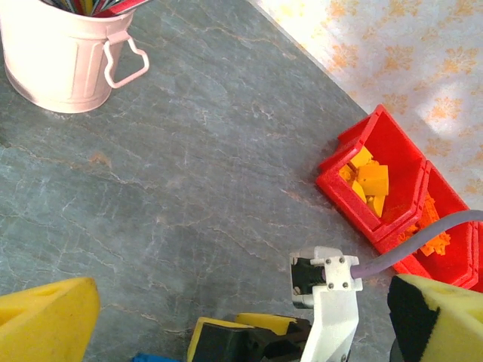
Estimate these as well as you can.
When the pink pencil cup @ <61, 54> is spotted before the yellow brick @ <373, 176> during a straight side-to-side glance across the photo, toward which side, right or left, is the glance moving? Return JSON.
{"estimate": "right"}
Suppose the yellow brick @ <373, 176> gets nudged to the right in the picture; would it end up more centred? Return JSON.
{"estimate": "no"}
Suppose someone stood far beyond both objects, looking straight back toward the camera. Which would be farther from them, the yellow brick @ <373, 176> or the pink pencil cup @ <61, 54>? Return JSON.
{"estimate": "the pink pencil cup"}
